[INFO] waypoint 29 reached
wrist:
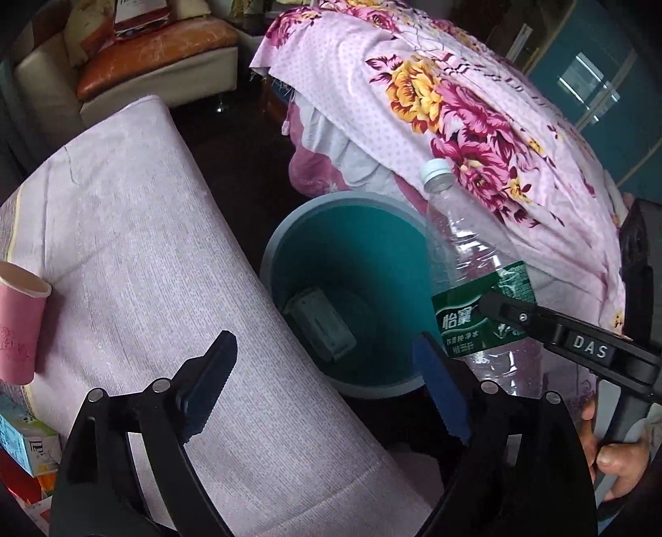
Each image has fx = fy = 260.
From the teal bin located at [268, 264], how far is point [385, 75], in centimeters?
about 31.5 centimeters
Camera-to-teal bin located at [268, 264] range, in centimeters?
about 24.4 centimeters
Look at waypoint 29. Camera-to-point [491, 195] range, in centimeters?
about 25.4 centimeters
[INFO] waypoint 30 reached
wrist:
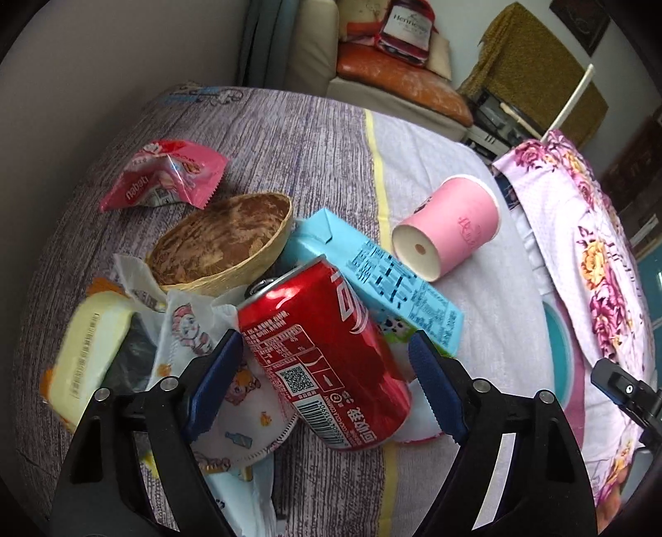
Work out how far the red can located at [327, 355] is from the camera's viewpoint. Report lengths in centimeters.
about 9.7 centimeters
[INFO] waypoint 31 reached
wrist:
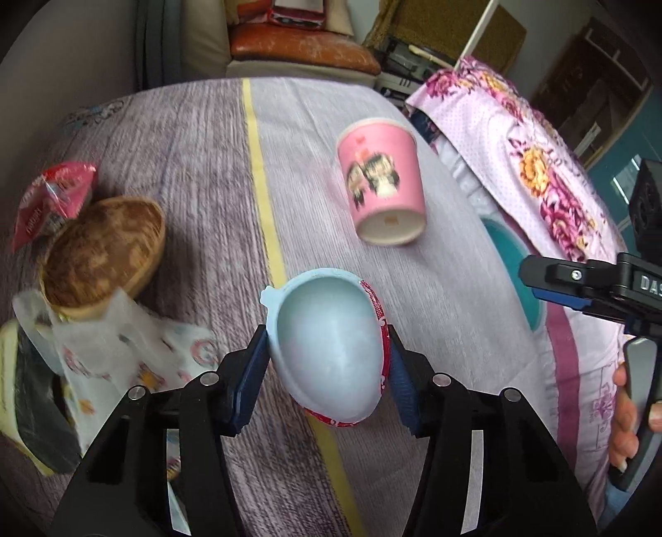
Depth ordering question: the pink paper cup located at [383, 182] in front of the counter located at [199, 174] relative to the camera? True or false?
true
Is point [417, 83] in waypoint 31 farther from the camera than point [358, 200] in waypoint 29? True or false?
true
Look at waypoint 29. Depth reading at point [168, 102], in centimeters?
about 67.4 centimeters
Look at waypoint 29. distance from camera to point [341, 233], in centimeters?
about 34.6 centimeters
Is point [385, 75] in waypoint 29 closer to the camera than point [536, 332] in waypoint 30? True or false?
false
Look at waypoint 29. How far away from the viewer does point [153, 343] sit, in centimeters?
about 14.1 centimeters
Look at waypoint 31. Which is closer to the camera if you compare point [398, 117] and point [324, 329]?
point [324, 329]
